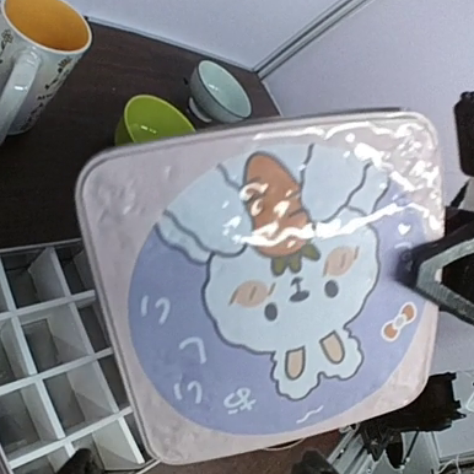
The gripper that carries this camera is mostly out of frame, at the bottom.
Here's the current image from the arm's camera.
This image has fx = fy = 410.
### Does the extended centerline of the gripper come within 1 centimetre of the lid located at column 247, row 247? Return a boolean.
false

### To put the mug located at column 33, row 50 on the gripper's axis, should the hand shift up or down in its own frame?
up

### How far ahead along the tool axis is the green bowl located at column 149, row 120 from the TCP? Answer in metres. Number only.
0.444

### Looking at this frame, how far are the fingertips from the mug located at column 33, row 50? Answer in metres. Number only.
0.308

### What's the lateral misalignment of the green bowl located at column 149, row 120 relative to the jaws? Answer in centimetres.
6.0 to the left

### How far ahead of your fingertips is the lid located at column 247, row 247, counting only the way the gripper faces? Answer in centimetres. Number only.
9.6

